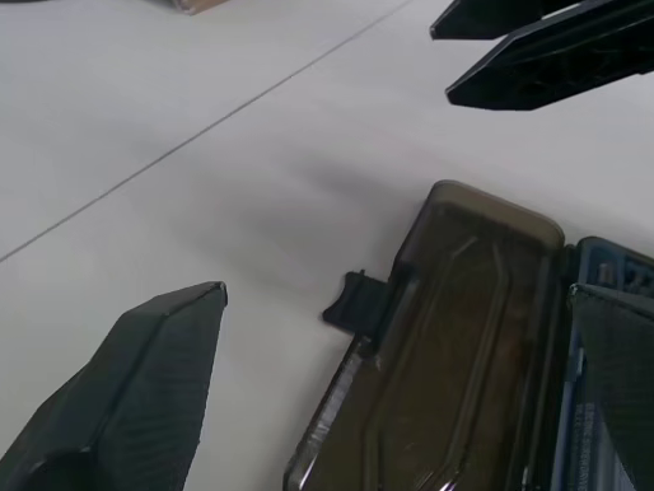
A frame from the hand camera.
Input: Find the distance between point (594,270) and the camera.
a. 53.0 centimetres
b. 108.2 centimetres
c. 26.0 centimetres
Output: c. 26.0 centimetres
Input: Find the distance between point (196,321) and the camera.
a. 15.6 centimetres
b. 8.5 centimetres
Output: b. 8.5 centimetres
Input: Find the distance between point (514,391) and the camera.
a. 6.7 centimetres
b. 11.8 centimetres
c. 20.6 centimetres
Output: c. 20.6 centimetres
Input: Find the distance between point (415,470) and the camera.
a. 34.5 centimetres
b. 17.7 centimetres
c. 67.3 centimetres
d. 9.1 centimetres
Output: b. 17.7 centimetres
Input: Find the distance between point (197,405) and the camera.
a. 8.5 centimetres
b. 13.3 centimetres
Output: a. 8.5 centimetres
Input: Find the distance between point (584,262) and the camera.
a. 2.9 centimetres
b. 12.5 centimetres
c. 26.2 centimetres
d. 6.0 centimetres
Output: c. 26.2 centimetres
